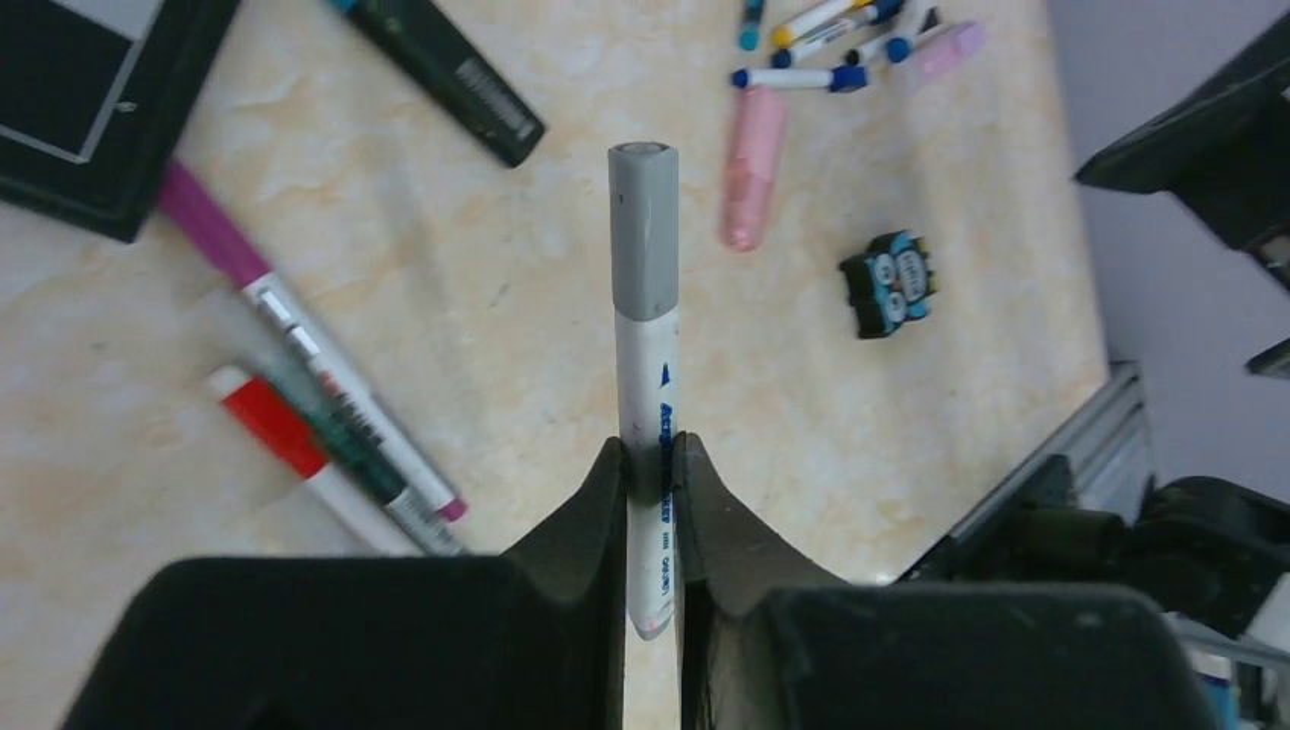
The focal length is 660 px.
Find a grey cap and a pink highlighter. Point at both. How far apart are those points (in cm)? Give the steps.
Grey cap: at (642, 160), depth ≈ 11.0 cm
Pink highlighter: at (764, 110), depth ≈ 32.8 cm
Offset across the image ≈ 10.9 cm
Depth offset = 32.8 - 11.0 = 21.8 cm
Total distance = √(offset across the image² + depth offset²) = √(10.9² + 21.8²) = 24.4 cm
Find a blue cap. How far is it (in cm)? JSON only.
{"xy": [848, 75], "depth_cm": 37.2}
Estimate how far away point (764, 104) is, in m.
0.33
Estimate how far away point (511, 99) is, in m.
0.24
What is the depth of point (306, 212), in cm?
21.2
